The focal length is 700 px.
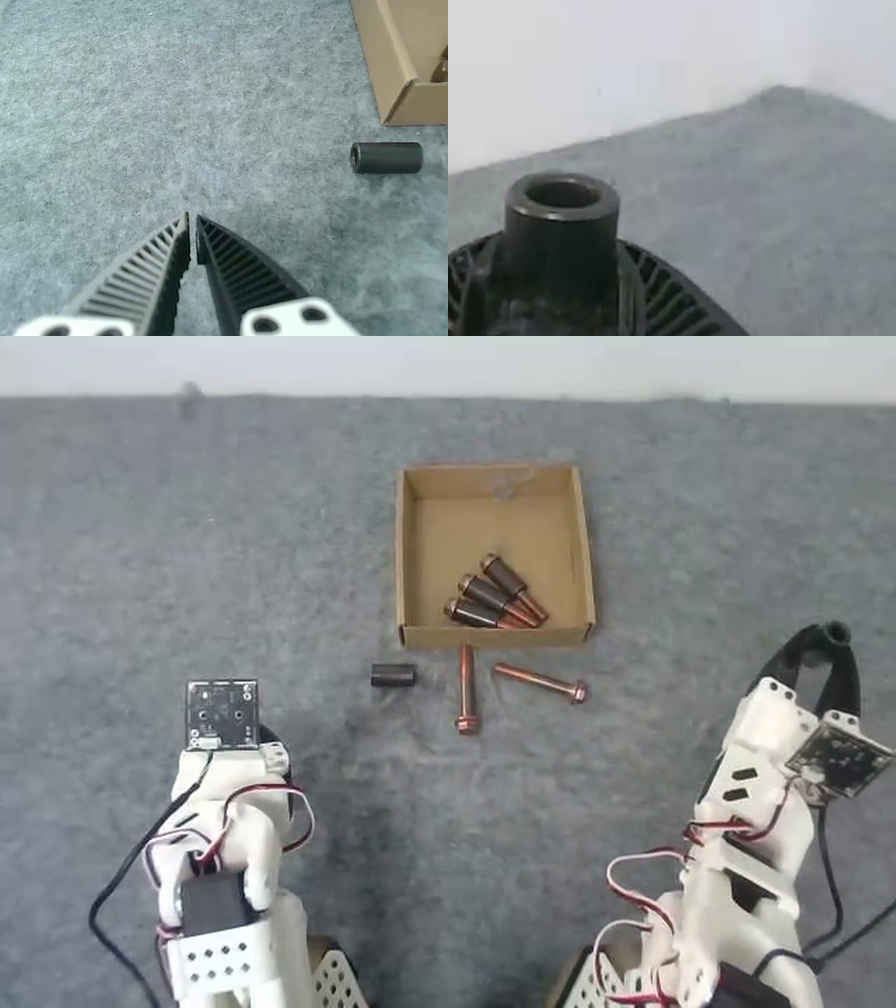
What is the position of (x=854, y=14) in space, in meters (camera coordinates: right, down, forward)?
(0.157, -0.133, 0.615)

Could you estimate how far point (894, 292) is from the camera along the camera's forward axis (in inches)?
15.06

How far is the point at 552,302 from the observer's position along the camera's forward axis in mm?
113

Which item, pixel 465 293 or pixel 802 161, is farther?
pixel 802 161

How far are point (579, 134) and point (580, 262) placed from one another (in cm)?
42.5

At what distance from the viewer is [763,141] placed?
566 millimetres

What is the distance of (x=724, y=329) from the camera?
0.329ft

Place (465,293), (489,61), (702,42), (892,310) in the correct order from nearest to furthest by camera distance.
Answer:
(465,293) < (892,310) < (489,61) < (702,42)

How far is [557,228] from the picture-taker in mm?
109

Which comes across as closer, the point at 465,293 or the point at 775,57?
the point at 465,293

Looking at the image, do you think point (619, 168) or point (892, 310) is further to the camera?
point (619, 168)

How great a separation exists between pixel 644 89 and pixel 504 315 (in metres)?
0.45

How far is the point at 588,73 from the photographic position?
0.52 m

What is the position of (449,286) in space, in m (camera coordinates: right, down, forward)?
(-0.035, 0.019, 0.107)

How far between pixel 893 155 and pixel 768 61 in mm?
149

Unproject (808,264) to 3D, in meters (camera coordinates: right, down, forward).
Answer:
(0.076, 0.053, 0.407)

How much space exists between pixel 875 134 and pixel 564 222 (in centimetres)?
50.3

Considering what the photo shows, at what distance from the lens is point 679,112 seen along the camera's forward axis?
1.935 feet

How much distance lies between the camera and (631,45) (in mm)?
534

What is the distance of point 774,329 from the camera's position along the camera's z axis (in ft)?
1.16

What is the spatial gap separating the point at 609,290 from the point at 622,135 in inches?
17.57

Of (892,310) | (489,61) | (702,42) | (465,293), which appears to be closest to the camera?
(465,293)
